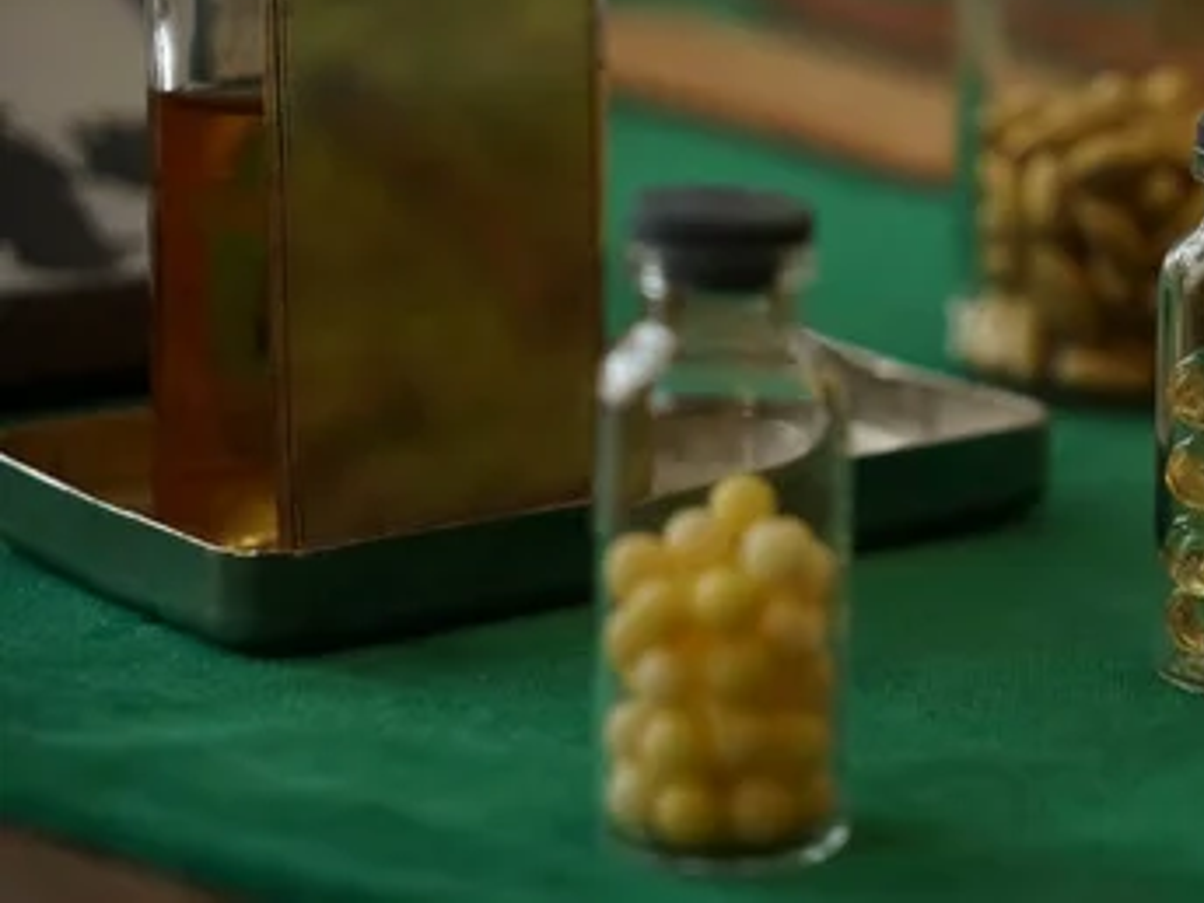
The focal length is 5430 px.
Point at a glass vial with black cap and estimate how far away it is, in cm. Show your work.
Position in the image: (722, 544)
Opposite edges: (715, 187), (729, 873)
Apparent size = √((729 - 715)² + (873 - 187)²) = 686 px
Physical size ≈ 9.1 cm
Depth = focal length · physical size / apparent size = 5430 · 9.1 / 686 = 72.0 cm
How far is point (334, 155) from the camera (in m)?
0.817
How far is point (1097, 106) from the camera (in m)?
1.001
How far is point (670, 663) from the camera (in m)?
0.716
